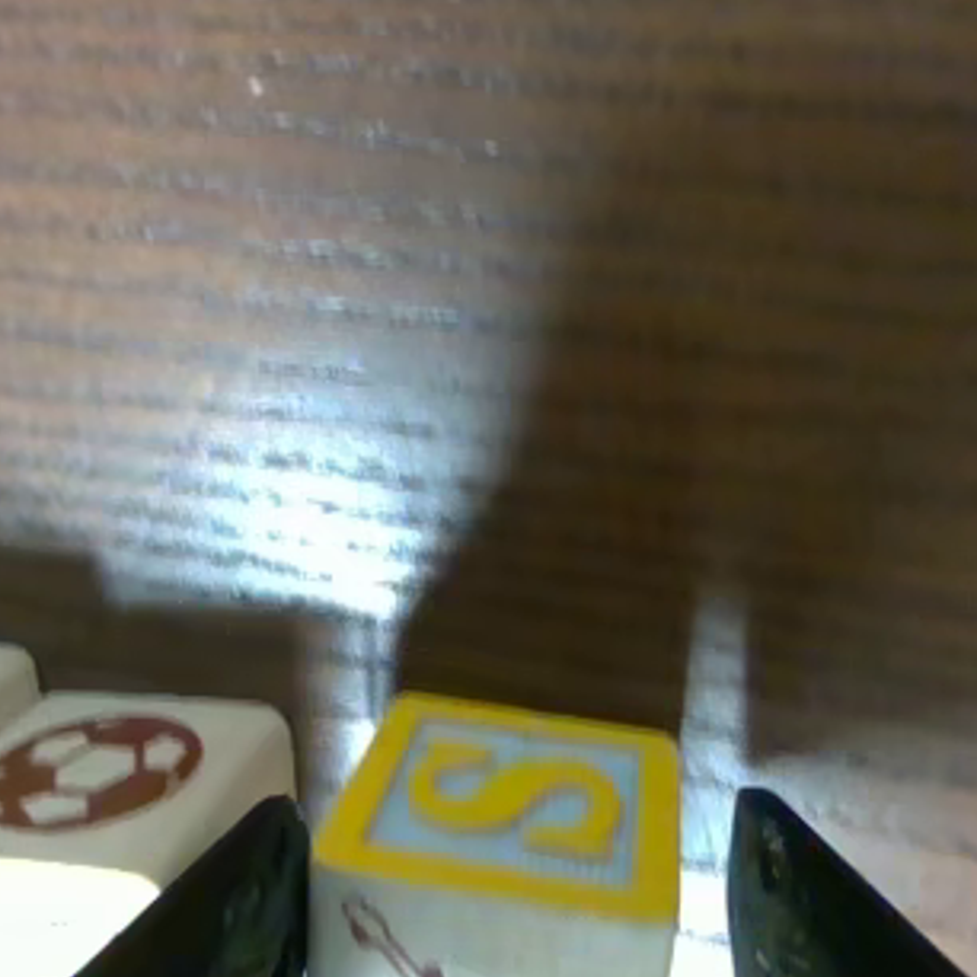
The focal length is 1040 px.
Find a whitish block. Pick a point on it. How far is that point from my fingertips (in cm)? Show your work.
Where the fingertips would meet: at (498, 883), depth ≈ 9.5 cm
Whitish block: at (499, 838), depth ≈ 8.7 cm
Forward = object depth - fingertip depth = 8.7 - 9.5 = -0.8 cm
Right of the fingertips ≈ 0.0 cm
Down from the fingertips ≈ -0.7 cm
Straight-line distance = √(forward² + right² + down²) = √((-0.8)² + 0.0² + (-0.7)²) = 1.1 cm
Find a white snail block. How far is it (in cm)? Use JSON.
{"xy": [87, 806], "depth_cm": 9.6}
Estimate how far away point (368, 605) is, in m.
0.11
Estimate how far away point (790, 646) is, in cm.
10.2
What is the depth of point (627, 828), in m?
0.09
